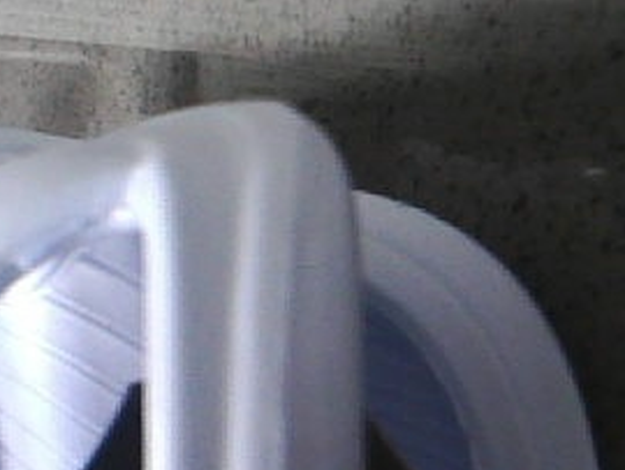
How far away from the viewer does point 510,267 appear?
18.9 cm

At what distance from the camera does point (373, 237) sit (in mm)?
140

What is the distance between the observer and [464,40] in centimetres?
20.1

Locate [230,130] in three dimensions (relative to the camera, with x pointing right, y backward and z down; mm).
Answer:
(-6, -84, -8)

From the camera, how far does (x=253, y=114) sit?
0.281 ft

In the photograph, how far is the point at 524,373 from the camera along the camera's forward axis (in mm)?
135

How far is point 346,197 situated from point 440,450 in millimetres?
60

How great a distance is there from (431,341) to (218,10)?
181mm

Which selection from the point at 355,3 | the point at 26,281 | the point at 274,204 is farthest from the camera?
the point at 355,3

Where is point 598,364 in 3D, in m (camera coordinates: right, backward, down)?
(0.041, -0.171, 0.018)

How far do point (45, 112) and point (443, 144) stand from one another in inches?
11.03

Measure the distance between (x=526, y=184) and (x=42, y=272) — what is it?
94 mm

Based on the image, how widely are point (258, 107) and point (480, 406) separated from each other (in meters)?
0.059

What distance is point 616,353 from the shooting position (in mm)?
168

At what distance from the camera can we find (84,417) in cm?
12.4

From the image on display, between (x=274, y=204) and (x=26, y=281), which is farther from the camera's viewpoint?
(x=26, y=281)

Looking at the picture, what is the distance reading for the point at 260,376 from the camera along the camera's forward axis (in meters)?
0.082

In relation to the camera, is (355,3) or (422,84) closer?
(422,84)

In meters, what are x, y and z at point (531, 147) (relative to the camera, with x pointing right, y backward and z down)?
(0.035, -0.185, -0.014)

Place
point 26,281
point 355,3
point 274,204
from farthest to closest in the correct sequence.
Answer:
point 355,3 → point 26,281 → point 274,204

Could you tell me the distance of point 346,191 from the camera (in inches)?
3.26

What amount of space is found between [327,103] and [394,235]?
0.106 metres
